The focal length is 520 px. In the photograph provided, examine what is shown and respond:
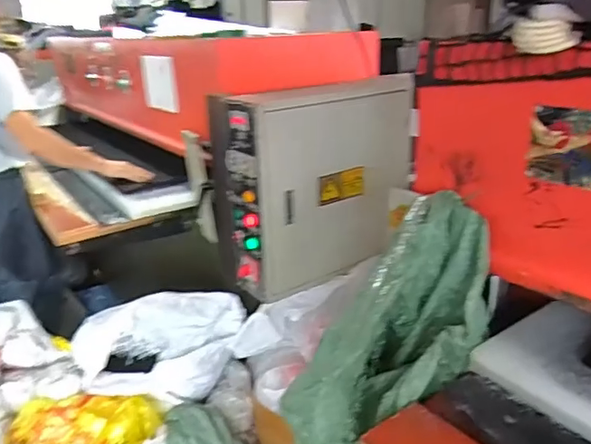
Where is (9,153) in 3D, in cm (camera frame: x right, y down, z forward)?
(-86.8, -20.7, 158.6)

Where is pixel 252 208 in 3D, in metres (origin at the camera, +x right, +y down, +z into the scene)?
(-0.101, -0.031, 1.217)

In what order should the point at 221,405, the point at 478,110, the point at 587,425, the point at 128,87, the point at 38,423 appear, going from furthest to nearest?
the point at 128,87 > the point at 221,405 > the point at 38,423 > the point at 478,110 > the point at 587,425

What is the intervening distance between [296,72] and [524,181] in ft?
2.64

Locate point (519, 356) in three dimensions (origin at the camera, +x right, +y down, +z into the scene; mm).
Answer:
(352, 210, 810)

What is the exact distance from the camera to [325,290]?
1.37 meters

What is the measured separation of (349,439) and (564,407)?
306 millimetres

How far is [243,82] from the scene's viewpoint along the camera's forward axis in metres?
1.35

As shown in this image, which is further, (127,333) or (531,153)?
(127,333)

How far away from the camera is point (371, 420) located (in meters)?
0.76

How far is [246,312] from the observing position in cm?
143.6

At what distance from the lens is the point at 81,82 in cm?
236.5

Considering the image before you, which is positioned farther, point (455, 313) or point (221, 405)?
point (221, 405)

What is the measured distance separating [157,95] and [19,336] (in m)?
0.84

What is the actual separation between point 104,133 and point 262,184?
1.80 m

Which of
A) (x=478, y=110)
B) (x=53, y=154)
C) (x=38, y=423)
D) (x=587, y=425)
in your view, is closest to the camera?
(x=587, y=425)

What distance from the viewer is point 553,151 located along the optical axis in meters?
0.71

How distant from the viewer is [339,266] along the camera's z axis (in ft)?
4.58

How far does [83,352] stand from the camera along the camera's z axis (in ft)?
4.29

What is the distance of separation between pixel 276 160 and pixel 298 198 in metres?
0.12

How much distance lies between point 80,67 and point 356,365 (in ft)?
6.75

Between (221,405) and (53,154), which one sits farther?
(53,154)

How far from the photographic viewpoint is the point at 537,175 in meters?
0.73
